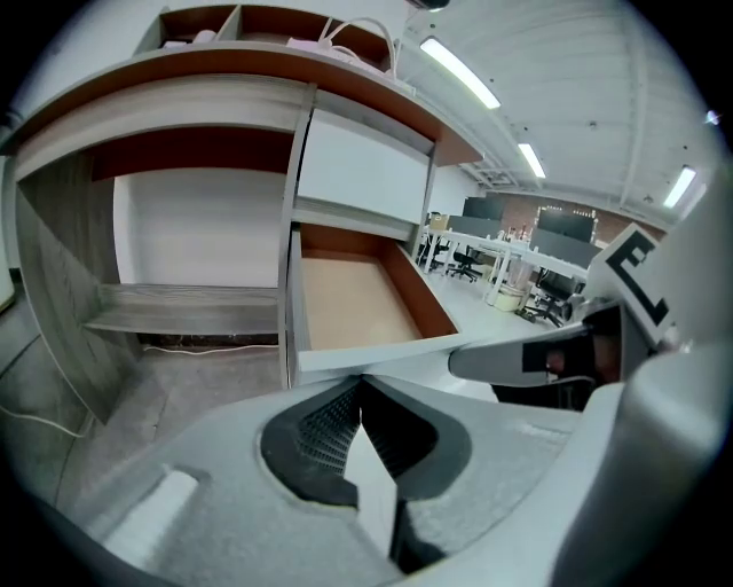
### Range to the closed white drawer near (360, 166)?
8.0 inches.

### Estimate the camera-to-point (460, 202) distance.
155.6 inches.

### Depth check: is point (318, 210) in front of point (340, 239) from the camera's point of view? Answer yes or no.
Yes.

